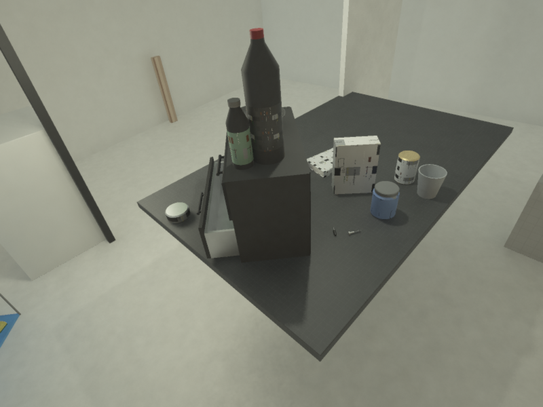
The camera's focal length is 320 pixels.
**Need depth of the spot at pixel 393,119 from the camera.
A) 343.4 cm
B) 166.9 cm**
B

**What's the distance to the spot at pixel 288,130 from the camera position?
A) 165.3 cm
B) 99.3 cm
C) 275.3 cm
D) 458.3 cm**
B

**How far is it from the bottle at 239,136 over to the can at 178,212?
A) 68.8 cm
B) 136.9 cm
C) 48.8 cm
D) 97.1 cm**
C

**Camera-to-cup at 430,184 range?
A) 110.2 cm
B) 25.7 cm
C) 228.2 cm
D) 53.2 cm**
A

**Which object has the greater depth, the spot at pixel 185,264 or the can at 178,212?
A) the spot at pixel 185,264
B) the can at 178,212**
A

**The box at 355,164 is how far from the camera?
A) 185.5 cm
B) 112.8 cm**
B

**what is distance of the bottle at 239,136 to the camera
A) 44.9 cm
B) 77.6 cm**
B

